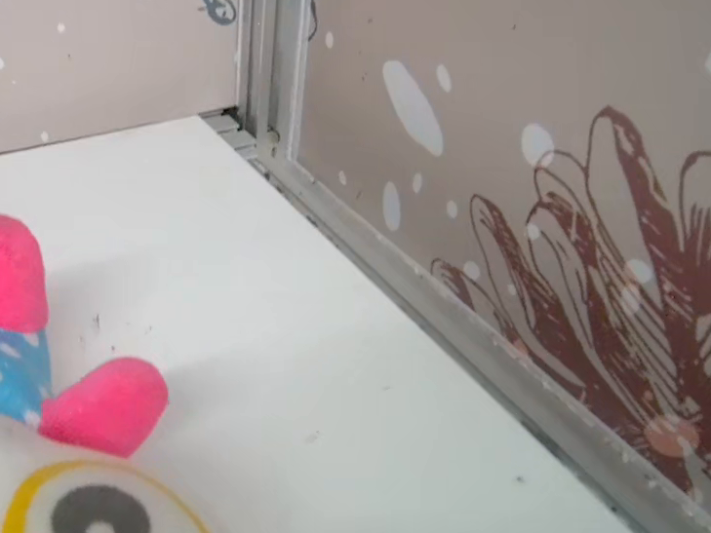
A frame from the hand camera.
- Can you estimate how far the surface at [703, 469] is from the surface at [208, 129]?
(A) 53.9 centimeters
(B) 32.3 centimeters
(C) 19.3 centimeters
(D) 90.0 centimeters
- (B)
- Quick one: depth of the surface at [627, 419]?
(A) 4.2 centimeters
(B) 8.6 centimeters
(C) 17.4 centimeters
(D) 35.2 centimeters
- (D)
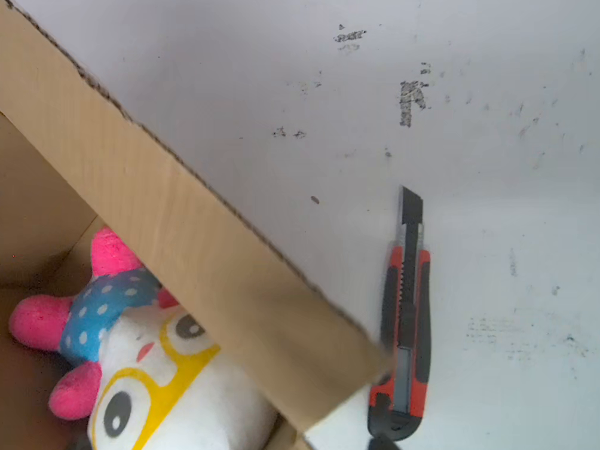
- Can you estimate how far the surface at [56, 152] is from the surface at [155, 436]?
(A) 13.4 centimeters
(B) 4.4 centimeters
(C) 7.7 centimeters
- (A)
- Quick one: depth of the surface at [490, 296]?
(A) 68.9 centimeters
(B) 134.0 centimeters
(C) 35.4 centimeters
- (C)
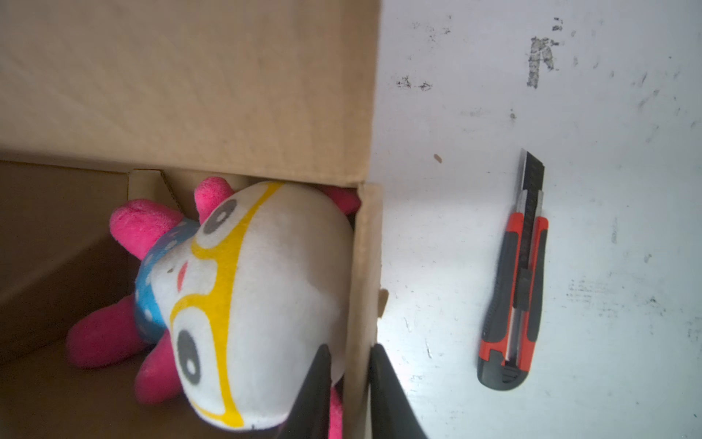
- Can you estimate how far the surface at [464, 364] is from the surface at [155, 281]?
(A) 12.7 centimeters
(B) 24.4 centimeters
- (B)
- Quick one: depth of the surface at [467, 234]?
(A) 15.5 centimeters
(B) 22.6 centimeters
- (B)
